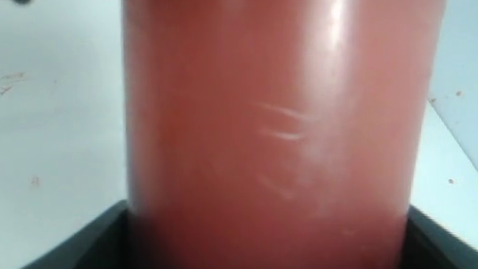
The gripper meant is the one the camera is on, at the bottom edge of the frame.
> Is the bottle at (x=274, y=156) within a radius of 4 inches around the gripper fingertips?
yes
